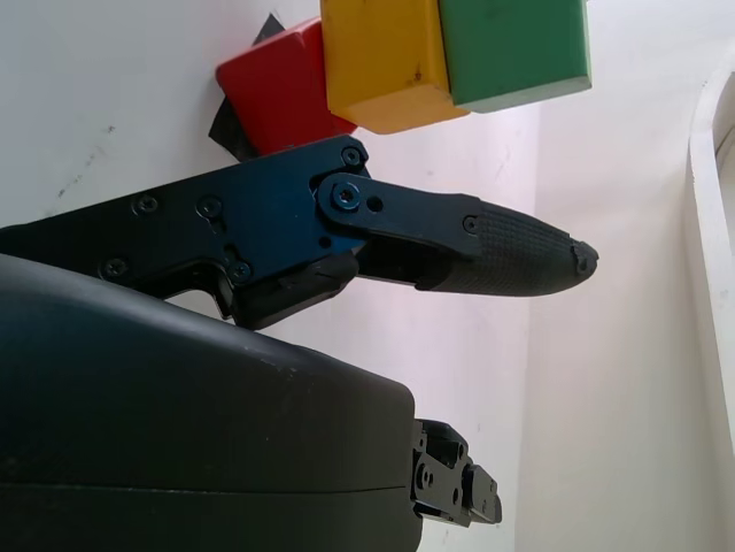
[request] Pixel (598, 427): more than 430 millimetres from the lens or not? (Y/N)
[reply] Y.
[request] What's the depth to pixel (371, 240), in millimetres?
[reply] 91 millimetres.
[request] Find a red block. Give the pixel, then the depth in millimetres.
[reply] (276, 99), 186 millimetres
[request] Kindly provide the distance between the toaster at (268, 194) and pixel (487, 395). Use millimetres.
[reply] I don't see any toaster in this image.
